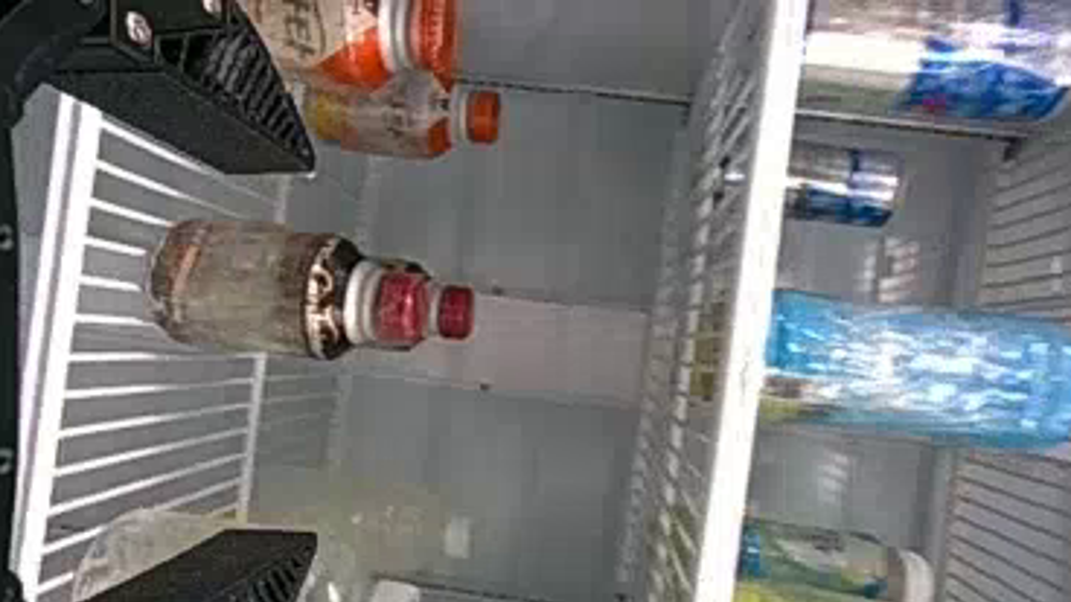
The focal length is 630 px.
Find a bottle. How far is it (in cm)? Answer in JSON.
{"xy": [257, 286], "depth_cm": 30.1}
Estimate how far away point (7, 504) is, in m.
0.077
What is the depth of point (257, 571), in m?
0.145
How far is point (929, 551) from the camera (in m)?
0.565
